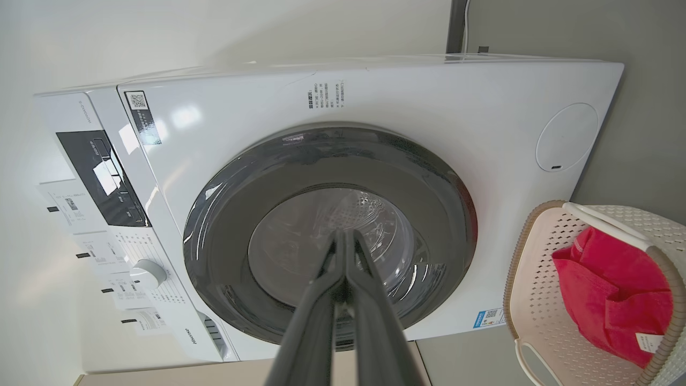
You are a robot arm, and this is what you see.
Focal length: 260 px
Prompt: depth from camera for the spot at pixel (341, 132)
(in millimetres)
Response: 345

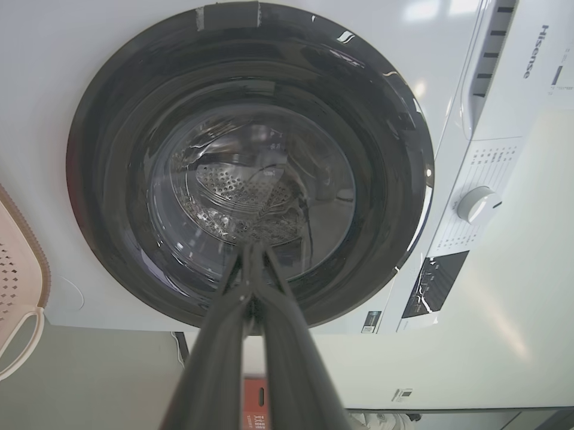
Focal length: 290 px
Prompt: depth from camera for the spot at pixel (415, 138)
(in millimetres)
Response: 412

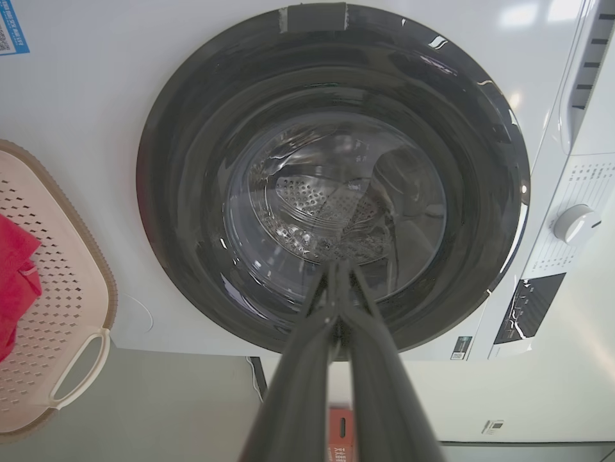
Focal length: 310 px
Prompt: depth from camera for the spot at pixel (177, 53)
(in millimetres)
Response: 391

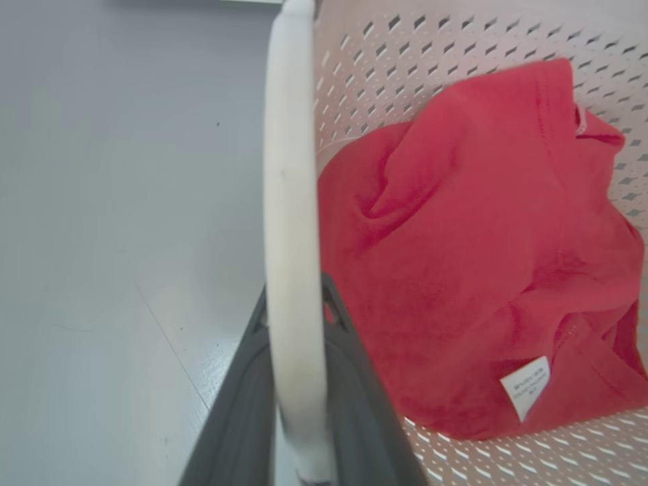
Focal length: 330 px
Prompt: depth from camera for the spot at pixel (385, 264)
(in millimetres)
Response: 181

